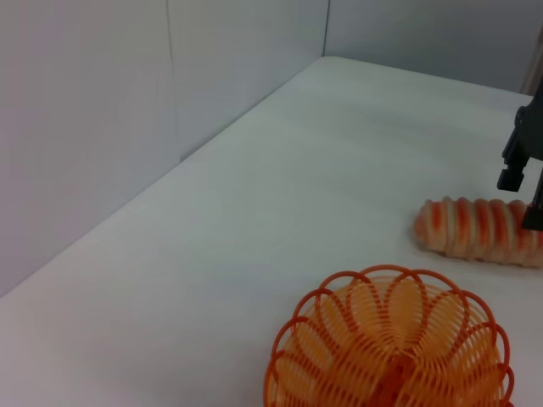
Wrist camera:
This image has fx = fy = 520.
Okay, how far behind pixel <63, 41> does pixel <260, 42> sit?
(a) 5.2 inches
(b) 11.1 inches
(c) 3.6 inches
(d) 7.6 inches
b

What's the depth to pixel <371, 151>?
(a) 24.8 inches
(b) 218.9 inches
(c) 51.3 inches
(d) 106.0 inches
a

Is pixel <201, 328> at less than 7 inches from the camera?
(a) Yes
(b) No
b

